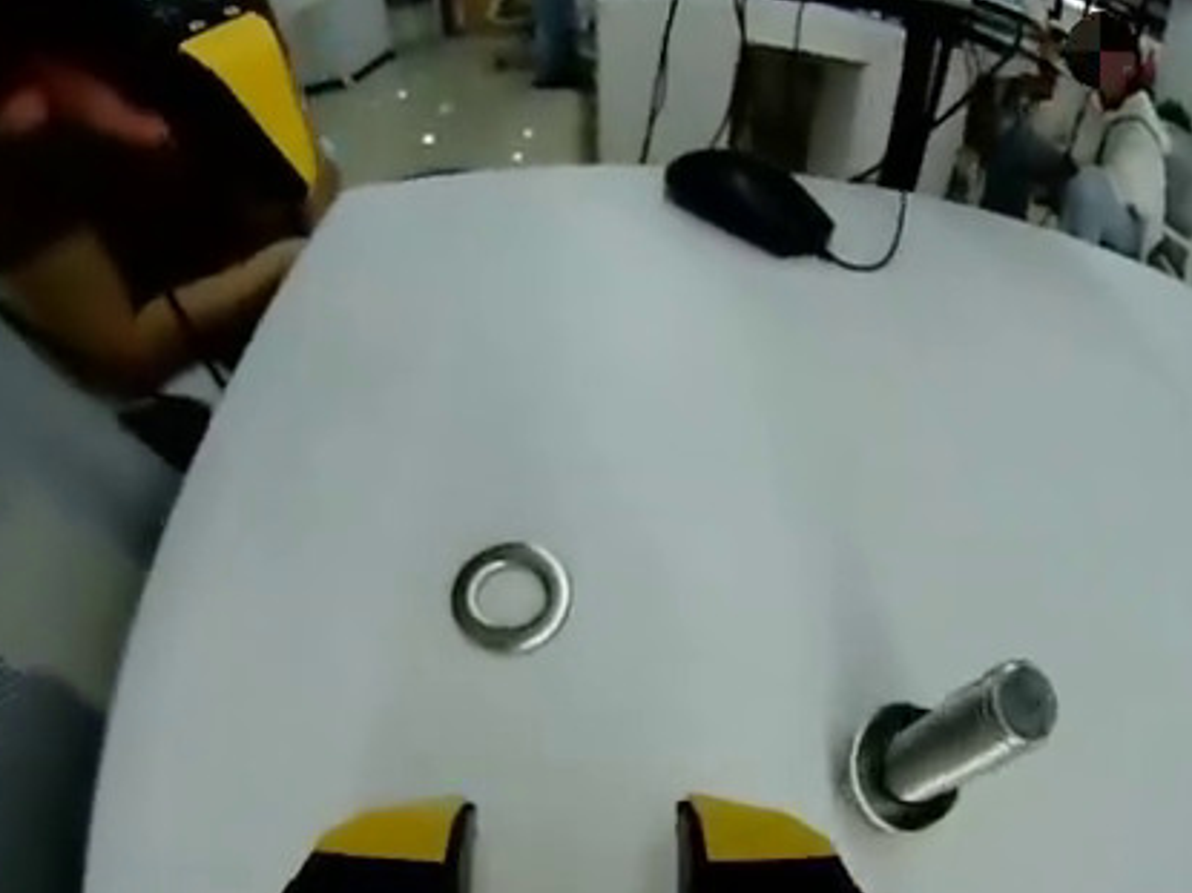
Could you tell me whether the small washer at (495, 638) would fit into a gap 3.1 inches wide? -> yes
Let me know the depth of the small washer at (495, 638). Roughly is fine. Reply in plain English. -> The depth is 7 inches.
